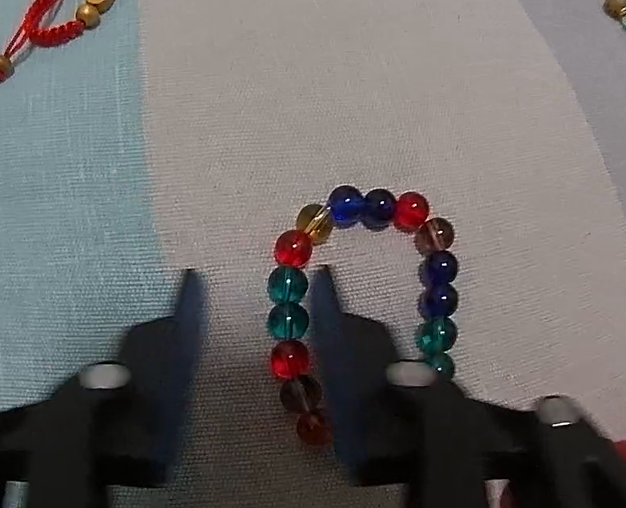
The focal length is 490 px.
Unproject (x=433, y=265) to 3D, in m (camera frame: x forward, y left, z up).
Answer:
(0.129, -0.032, -0.004)

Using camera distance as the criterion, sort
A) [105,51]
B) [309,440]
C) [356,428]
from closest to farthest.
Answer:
[356,428] < [309,440] < [105,51]

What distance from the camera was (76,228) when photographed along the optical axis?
0.403 ft

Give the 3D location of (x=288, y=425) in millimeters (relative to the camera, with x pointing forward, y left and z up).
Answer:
(118, 5, -43)

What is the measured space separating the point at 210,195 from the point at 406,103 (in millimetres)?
67

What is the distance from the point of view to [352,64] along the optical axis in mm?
148

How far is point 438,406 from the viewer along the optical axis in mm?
78

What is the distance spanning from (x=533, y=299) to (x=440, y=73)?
0.079m

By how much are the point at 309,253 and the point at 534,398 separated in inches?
3.04

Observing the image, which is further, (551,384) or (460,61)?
(460,61)

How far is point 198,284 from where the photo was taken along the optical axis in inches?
4.71

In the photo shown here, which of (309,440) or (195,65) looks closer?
(309,440)

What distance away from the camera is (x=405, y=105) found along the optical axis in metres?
0.146

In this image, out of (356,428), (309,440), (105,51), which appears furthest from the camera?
(105,51)

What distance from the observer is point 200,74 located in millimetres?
140

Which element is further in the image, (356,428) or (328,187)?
(328,187)

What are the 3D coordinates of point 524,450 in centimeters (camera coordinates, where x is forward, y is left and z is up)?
(7.3, -3.6, -3.4)

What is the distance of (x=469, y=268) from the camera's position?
13.4cm

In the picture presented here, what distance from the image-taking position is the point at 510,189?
14.3 cm

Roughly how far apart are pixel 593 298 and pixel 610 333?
13 millimetres

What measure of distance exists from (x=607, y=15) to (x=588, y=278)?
0.129m

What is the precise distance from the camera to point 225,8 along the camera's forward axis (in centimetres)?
14.9

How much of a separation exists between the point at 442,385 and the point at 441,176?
7.5 centimetres
